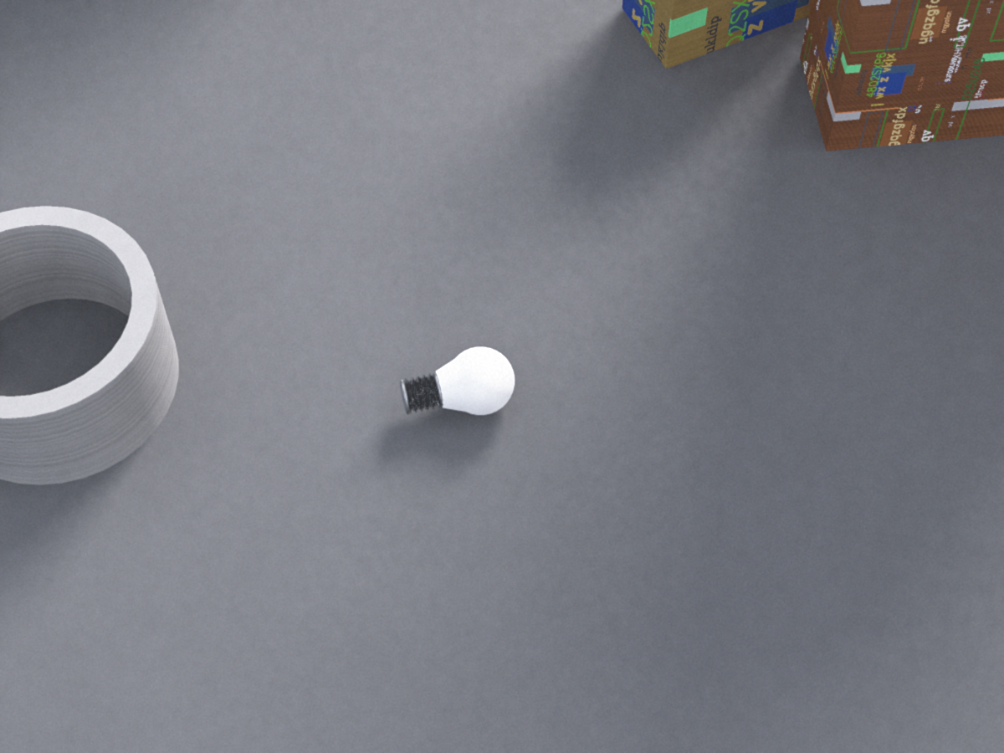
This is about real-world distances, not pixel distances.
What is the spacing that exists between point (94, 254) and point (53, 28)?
16.3 cm

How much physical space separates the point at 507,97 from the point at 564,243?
0.082m

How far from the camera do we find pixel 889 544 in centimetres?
60.3

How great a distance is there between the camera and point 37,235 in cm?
62.8

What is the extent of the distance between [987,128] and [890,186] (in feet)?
0.167

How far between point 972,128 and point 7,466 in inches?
16.32

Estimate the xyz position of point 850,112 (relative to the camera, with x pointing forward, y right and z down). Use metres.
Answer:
(0.682, 0.143, -0.109)

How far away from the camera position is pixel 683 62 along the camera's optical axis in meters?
0.729

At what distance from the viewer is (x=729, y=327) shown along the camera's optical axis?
25.77 inches

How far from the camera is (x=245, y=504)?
61.3cm

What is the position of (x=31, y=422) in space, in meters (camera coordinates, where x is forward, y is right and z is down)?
(0.581, -0.165, 0.016)

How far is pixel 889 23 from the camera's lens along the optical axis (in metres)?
0.640

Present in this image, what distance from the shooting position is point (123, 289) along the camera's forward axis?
0.640 meters

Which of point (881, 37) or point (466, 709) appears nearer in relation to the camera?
point (466, 709)

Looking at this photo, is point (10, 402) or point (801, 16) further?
point (801, 16)

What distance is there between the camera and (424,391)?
620mm

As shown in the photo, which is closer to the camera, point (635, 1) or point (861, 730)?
point (861, 730)
